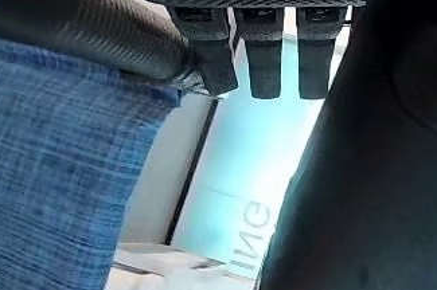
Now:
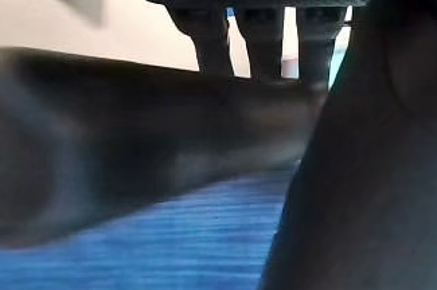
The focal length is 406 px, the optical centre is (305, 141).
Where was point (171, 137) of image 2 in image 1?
[47, 24]
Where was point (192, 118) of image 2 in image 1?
[67, 20]
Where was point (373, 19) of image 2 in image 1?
on the gripper
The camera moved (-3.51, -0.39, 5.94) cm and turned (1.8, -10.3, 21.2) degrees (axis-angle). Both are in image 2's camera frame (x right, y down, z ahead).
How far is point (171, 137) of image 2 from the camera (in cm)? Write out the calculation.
In image 1: (47, 24)
Lens distortion: small
Without the rotation = (47, 24) rotated by (-1.8, 10.3, -21.2) degrees = (120, 126)
Disparity in x = 120 − 171 = -51 px
Pixels from centre = 120 − 305 = -185 px
Depth = (focal length × move right − pixels from centre × move ahead) ÷ disparity = (406 × (-3.51) − (-185) × 5.94) ÷ (-51) = (-1425.06 − (-1098.9)) ÷ (-51) = -326.16 ÷ (-51) = 6.4 cm
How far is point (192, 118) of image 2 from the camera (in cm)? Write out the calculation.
In image 1: (67, 20)
Lens distortion: small
Without the rotation = (67, 20) rotated by (-1.8, 10.3, -21.2) degrees = (134, 116)
Disparity in x = 134 − 192 = -58 px
Pixels from centre = 134 − 305 = -171 px
Depth = (focal length × move right − pixels from centre × move ahead) ÷ disparity = (406 × (-3.51) − (-171) × 5.94) ÷ (-58) = (-1425.06 − (-1015.74)) ÷ (-58) = -409.32 ÷ (-58) = 7.1 cm
